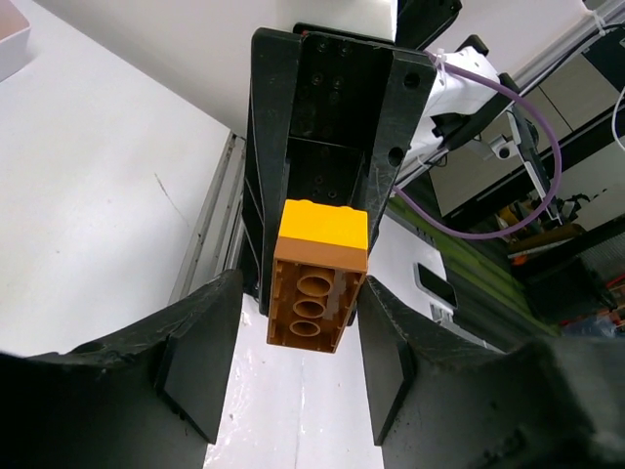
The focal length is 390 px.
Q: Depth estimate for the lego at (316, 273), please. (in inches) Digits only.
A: 5.3
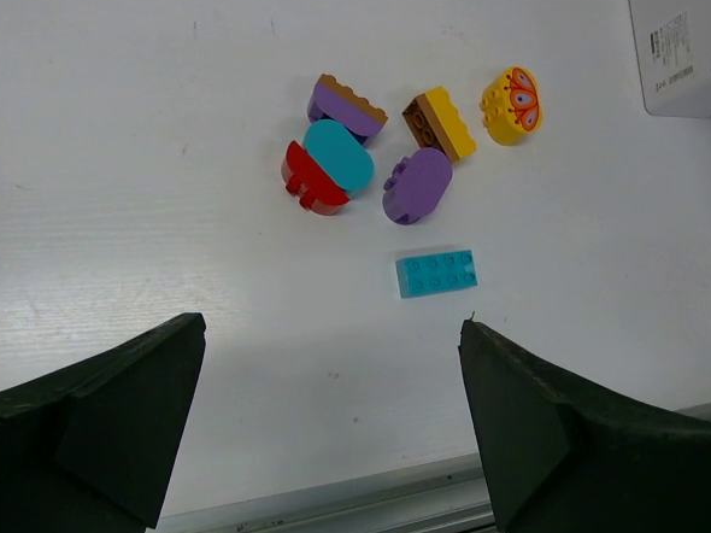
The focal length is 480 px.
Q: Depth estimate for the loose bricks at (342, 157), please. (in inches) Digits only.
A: 14.6
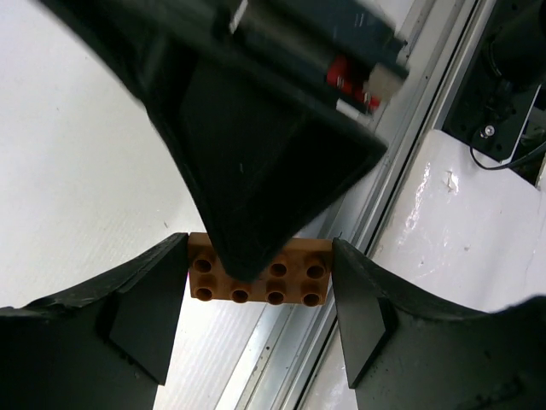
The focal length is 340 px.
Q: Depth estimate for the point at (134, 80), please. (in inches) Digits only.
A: 3.2
